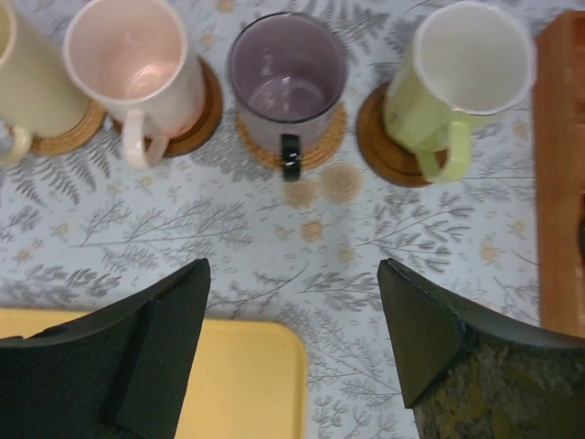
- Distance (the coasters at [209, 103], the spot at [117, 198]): 126 mm
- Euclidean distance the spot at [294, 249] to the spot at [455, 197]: 165 mm
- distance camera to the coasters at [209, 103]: 340 mm
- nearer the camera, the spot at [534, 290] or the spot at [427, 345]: the spot at [427, 345]
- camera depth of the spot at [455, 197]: 347 mm
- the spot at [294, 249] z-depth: 335 mm
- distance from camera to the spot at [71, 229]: 331 mm
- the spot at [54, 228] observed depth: 331 mm
